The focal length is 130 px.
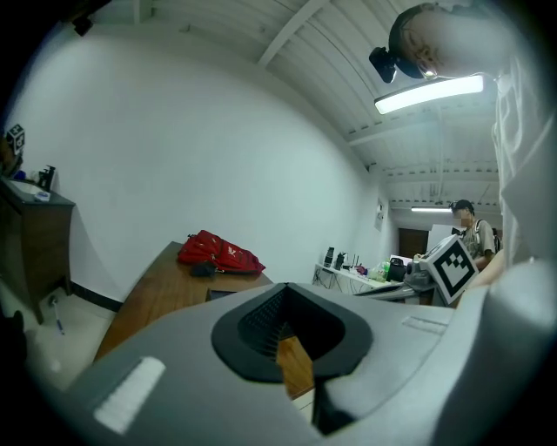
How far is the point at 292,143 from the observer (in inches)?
50.28

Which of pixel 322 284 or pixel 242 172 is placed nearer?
pixel 242 172

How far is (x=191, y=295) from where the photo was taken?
34.6 centimetres

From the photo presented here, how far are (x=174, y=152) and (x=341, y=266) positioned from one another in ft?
6.701

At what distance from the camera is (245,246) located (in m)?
1.087

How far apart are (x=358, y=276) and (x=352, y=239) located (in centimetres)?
95.6

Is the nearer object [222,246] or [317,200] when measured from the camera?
[222,246]

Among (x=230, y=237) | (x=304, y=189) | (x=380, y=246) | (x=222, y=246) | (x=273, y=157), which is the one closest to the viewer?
(x=222, y=246)

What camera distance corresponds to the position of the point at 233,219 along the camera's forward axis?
1.012 m

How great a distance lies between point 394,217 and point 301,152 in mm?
4931

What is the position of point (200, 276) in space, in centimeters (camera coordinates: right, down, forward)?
(-34.8, 23.5, 49.5)

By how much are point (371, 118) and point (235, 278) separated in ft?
8.459

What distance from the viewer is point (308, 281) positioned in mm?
1574

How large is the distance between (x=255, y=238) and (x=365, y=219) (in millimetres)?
2191

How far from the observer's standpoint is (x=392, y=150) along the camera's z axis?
1.846 metres

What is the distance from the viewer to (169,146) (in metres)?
0.690

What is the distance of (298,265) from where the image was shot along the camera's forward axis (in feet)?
4.764

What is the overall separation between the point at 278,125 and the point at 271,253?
51.02 inches

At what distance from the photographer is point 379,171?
2.341 metres

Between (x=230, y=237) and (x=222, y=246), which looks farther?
(x=230, y=237)

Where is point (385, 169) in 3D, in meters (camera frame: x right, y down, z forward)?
(2.419, -1.232, 2.459)

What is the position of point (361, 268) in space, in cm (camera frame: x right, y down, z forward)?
(107.3, 61.7, 153.5)

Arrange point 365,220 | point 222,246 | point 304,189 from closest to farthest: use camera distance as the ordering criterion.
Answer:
point 222,246 < point 304,189 < point 365,220
